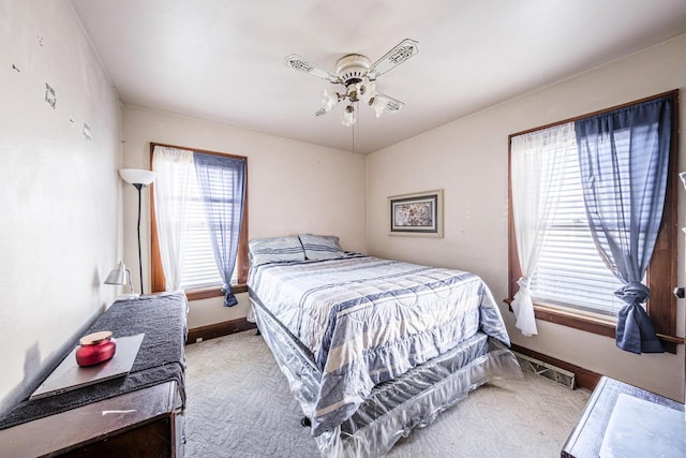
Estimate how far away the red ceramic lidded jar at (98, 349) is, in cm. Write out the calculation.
Opposite edges: (76, 349), (116, 349)
True size ~ 15.7 cm
Size in pixels = 116 - 76 = 40 px
Focal length ~ 250 px
Distance = focal length * true size / size in pixels = 250 * 15.7 / 40 = 98.1 cm
